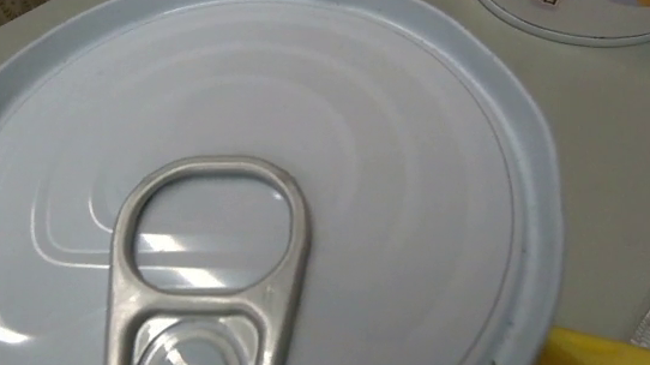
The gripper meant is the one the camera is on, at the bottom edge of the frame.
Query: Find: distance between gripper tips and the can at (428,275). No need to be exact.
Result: Something like 0.03 metres.
